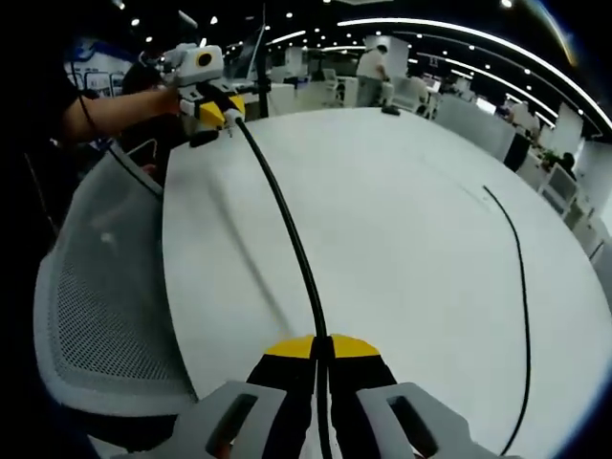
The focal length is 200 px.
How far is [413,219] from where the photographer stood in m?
0.287

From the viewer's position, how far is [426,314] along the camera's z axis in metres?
0.185

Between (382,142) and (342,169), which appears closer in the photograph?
(342,169)

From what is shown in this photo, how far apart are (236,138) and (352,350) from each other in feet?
1.984

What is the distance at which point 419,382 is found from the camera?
136 millimetres

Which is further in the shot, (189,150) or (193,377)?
(189,150)

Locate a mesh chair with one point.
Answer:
[97,306]

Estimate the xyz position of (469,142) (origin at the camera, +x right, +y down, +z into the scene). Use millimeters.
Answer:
(767, -472, 703)

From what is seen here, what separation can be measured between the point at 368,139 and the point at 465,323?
1.680 feet

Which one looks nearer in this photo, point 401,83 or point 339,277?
point 339,277

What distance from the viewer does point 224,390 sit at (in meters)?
0.047

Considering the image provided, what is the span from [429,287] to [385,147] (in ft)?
1.341

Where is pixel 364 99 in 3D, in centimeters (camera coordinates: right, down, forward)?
(97.3, -267.1, 317.0)

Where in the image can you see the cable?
(291, 230)

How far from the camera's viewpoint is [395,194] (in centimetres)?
33.0

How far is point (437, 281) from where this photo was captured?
8.35 inches

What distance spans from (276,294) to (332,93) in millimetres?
5113

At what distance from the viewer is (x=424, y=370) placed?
0.143 metres

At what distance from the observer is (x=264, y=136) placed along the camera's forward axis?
510mm
